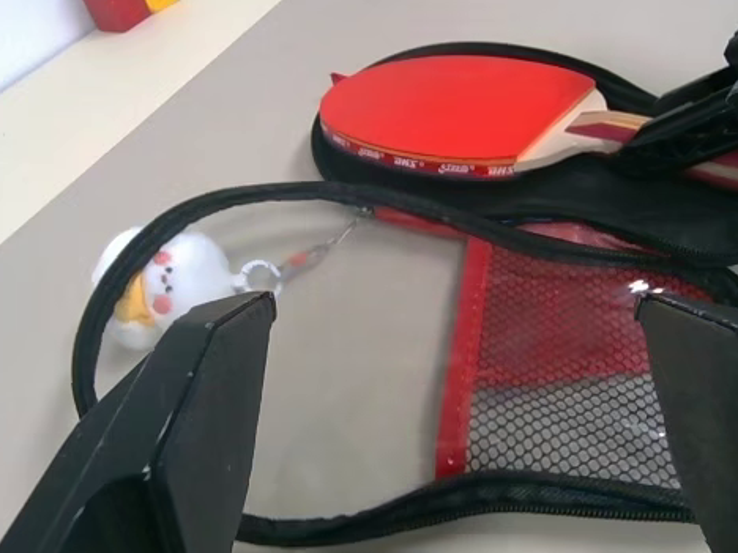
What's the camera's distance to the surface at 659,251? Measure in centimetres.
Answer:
25.4
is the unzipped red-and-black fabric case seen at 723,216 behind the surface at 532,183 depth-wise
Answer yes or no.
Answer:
No
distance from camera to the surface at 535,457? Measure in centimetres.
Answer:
21.5
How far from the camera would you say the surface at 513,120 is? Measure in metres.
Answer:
0.323
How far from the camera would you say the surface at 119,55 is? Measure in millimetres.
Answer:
574
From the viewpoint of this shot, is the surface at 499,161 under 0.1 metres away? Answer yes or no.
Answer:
No
